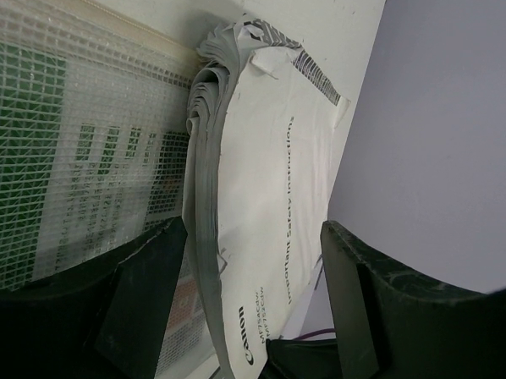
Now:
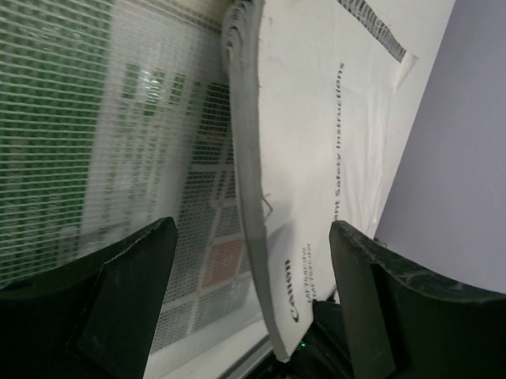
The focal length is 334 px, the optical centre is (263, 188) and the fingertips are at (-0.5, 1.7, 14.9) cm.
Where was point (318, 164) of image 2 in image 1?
[270, 212]
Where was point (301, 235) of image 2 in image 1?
[254, 280]
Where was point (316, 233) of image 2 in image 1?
[268, 275]
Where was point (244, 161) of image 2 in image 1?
[201, 221]
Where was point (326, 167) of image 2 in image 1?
[277, 212]
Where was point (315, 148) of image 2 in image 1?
[268, 198]
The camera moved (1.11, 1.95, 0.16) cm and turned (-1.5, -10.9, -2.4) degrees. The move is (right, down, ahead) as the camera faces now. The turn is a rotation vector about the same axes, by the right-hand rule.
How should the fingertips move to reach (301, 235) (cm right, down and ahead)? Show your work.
In image 1: (254, 280)
Lens distortion: small
With the camera's turn undone = (254, 280) rotated by (1.5, 10.9, 2.4) degrees = (314, 273)
Shift in y = 273 - 235 = 38 px
Pixels from centre = 273 - 188 = 85 px
Depth = (focal length · move down - pixels from centre · move ahead) / shift = (334 · 1.95 - 85 · 0.16) / 38 = (651.3 - 13.6) / 38 = 637.7 / 38 = 16.8 cm
Right of the camera = (x - centre x) · depth / focal length = (301 - 263) · 16.8 / 334 = 1.9 cm
Down from the camera = (y - centre y) · depth / focal length = (235 - 188) · 16.8 / 334 = 2.4 cm
Offset = (right, down, depth) - fingertips = (1.9, 2.4, 16.8) - (-0.5, 1.7, 14.9) = (2.4, 0.7, 1.9) cm
Between the fingers? no
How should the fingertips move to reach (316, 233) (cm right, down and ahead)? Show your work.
In image 1: (268, 275)
Lens distortion: small
With the camera's turn undone = (268, 275) rotated by (1.5, 10.9, 2.4) degrees = (329, 269)
Shift in y = 269 - 233 = 36 px
Pixels from centre = 269 - 188 = 81 px
Depth = (focal length · move down - pixels from centre · move ahead) / shift = (334 · 1.95 - 81 · 0.16) / 36 = (651.3 - 12.96) / 36 = 638.34 / 36 = 17.7 cm
Right of the camera = (x - centre x) · depth / focal length = (316 - 263) · 17.7 / 334 = 2.8 cm
Down from the camera = (y - centre y) · depth / focal length = (233 - 188) · 17.7 / 334 = 2.4 cm
Offset = (right, down, depth) - fingertips = (2.8, 2.4, 17.7) - (-0.5, 1.7, 14.9) = (3.3, 0.7, 2.8) cm
Between the fingers? no
